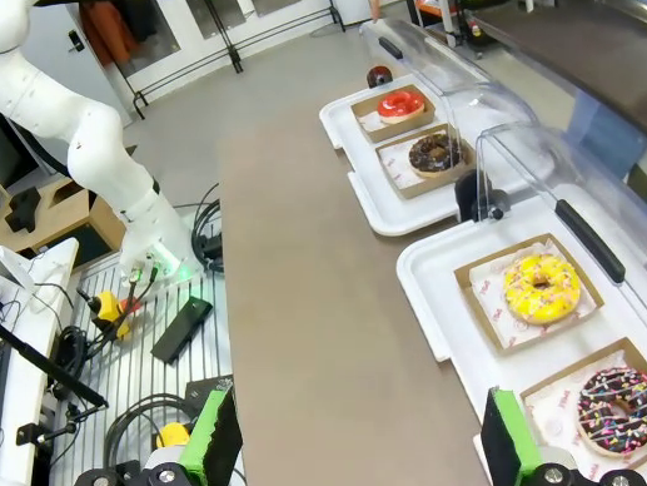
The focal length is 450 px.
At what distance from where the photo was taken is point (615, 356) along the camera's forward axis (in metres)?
0.41

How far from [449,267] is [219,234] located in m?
0.60

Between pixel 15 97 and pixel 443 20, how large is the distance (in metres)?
2.89

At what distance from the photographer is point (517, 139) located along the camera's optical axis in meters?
0.47

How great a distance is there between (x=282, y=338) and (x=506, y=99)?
45.4cm

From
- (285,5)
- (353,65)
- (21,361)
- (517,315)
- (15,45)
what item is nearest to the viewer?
(517,315)

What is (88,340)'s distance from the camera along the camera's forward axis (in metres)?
0.94

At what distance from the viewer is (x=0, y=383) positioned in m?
0.85

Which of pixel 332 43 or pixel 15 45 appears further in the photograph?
pixel 332 43

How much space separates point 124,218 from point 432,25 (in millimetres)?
3065

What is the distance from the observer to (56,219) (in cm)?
241.6

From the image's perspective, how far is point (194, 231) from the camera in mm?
1042

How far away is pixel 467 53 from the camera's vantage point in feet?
9.36

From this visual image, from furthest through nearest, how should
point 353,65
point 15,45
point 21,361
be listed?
point 353,65 > point 21,361 > point 15,45

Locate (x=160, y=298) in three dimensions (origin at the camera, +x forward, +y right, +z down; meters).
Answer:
(0.977, -0.368, 0.122)

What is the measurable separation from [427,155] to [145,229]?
0.61m

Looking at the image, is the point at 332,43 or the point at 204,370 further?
the point at 332,43

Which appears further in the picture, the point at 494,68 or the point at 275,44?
the point at 275,44

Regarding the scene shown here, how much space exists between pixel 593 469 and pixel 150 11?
4289mm

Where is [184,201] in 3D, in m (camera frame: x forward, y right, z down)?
(2.518, -0.795, -0.245)

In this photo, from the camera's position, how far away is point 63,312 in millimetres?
1029

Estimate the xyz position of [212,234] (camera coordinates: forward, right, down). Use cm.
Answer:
(106.4, -26.6, -2.1)

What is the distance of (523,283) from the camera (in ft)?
1.65
